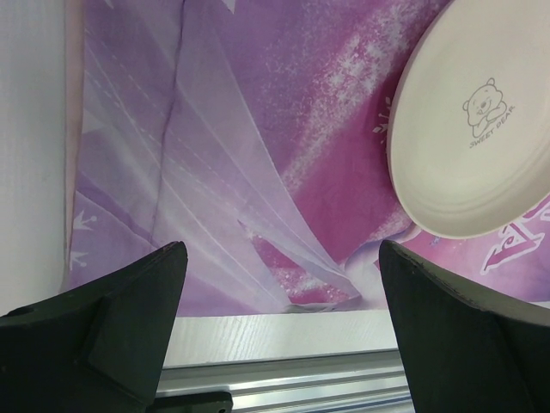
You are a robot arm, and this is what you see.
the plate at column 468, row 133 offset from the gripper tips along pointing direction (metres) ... 0.13
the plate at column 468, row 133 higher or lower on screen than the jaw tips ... higher
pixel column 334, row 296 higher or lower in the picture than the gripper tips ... lower
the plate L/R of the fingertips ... right
